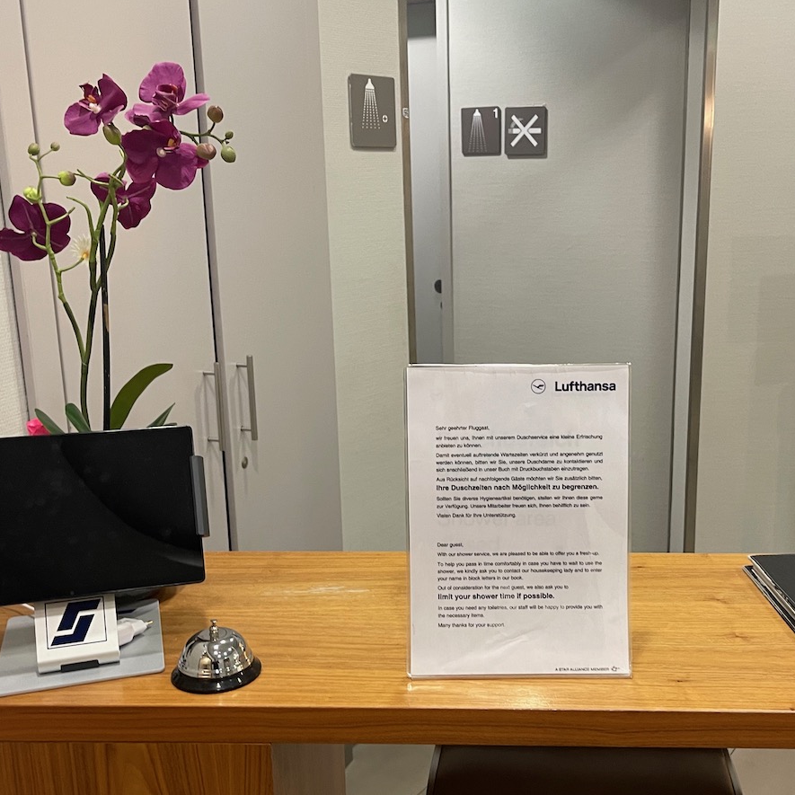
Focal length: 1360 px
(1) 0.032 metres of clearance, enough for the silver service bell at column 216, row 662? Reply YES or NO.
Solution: NO.
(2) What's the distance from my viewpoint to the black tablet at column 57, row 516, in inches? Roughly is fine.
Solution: 52 inches.
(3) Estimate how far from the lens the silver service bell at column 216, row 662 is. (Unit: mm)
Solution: 1281 millimetres.
